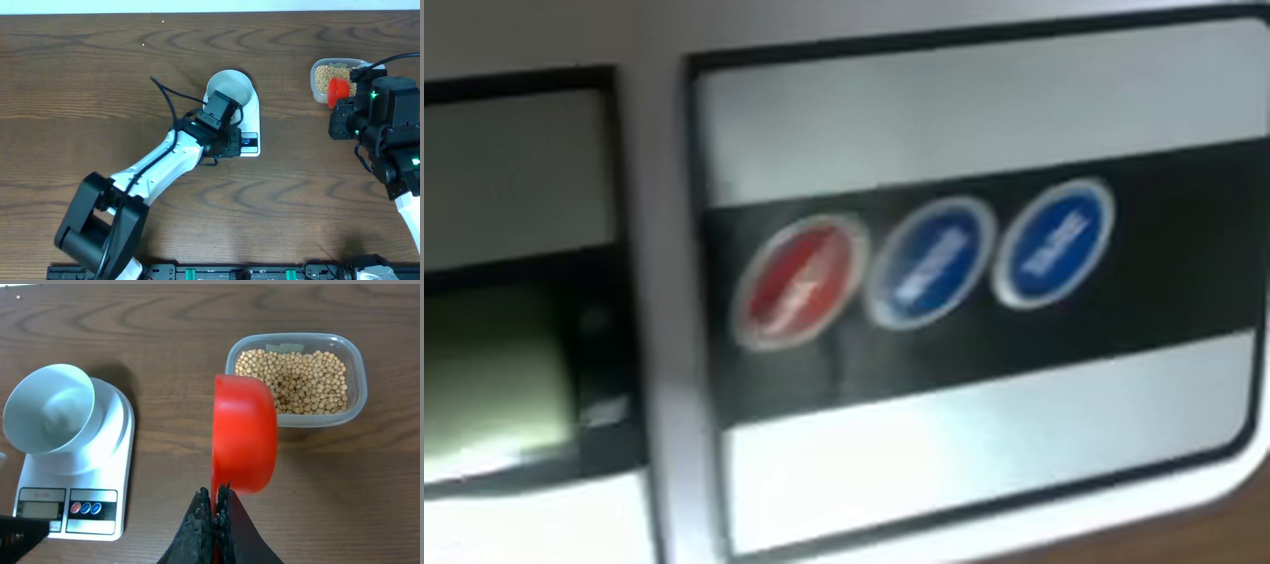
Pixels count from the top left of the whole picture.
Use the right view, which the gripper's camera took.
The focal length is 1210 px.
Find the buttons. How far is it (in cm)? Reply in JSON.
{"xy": [927, 257], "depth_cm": 12.6}
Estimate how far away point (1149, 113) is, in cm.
13.0
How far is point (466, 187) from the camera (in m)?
0.109
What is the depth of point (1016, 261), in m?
0.130
